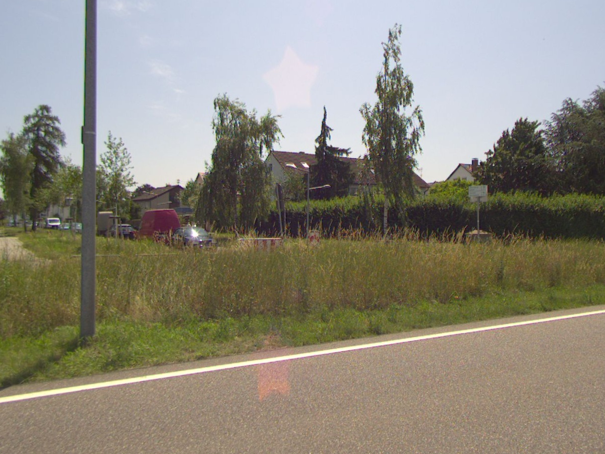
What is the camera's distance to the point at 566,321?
275 inches

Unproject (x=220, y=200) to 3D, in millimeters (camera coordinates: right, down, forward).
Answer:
(-6753, -2126, 40200)

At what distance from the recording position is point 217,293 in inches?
293

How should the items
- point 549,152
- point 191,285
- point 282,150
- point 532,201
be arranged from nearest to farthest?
point 191,285 → point 532,201 → point 549,152 → point 282,150

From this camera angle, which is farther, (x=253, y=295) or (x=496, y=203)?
(x=496, y=203)

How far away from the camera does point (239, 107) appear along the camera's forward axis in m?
41.8

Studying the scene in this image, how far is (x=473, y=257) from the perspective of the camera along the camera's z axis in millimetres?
9853

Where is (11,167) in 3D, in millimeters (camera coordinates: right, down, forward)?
(-30090, -5872, 50158)

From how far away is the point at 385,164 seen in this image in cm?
2689

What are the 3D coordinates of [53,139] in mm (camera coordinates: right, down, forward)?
(-32834, -11110, 63953)

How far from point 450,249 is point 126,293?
596 centimetres

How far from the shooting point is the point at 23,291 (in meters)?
6.14

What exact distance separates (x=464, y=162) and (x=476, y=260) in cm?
6733

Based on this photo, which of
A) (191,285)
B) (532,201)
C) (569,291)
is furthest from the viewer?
(532,201)

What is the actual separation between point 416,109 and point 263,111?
17804 millimetres

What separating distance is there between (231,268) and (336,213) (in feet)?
102

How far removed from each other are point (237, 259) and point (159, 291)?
54.8 inches

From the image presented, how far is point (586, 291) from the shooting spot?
30.4 ft

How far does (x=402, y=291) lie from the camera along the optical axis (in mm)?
8530

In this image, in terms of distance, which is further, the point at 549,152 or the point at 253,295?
the point at 549,152

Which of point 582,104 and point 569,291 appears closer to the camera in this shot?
point 569,291

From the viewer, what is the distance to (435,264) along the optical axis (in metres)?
9.19

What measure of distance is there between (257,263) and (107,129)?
1960cm
